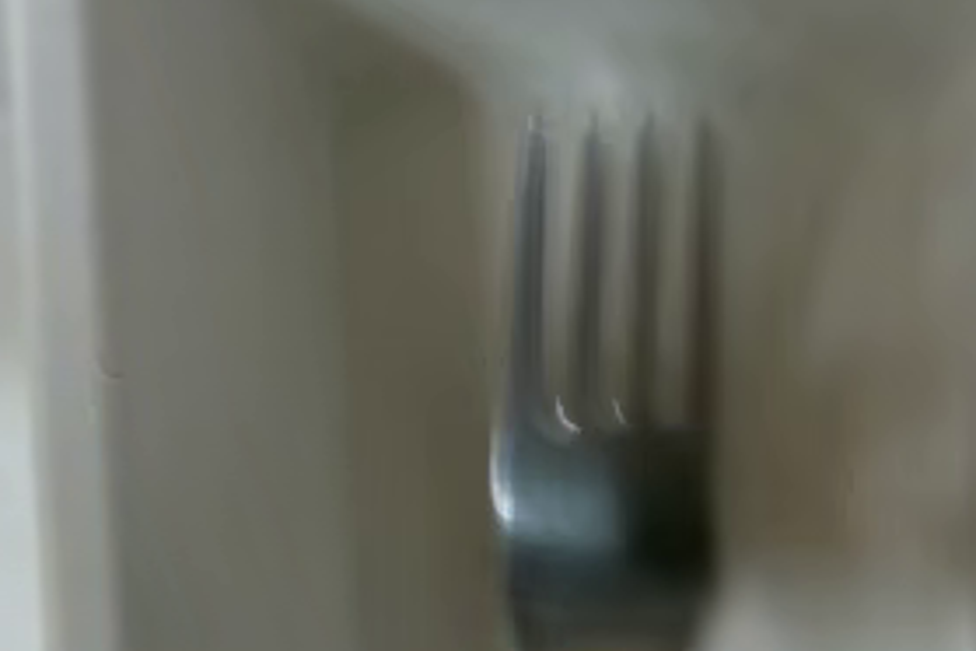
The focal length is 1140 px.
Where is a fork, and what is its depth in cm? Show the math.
Pixel: (596, 453)
Opposite edges: (506, 564), (713, 568)
Size in pixels = √((713 - 506)² + (568 - 564)²) = 207 px
Real size ≈ 2.4 cm
Distance = focal length · real size / size in pixels = 1140 · 2.4 / 207 = 13.2 cm
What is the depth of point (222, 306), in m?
0.108
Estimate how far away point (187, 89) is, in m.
0.103
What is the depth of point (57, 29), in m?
0.091
